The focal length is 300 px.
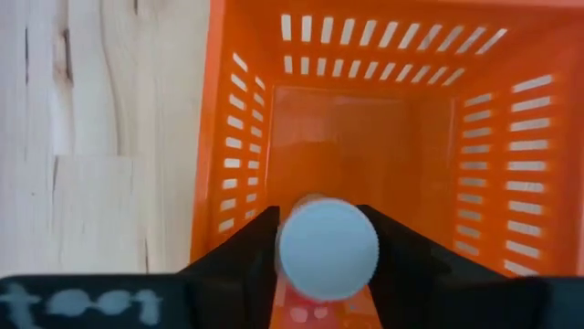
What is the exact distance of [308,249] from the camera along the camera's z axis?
77 millimetres

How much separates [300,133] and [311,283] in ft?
0.260

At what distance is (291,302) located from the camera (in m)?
0.139

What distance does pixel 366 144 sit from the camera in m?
0.140

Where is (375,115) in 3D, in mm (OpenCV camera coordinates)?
(39, -25, 140)

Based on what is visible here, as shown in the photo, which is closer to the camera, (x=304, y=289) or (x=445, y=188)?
(x=304, y=289)

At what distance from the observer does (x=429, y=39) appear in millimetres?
101

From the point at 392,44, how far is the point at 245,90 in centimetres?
5.6

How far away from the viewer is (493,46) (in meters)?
0.100

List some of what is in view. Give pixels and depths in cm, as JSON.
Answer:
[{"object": "white cap", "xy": [327, 249], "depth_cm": 7.6}]

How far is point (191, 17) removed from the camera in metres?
0.144

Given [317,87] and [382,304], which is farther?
[317,87]

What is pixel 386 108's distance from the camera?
14.0cm

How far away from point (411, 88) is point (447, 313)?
0.107 metres

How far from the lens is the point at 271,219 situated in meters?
0.091

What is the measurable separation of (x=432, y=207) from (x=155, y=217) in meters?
0.133

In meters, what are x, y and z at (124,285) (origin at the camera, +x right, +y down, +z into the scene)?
(-0.020, 0.014, 0.035)

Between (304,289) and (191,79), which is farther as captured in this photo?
(191,79)
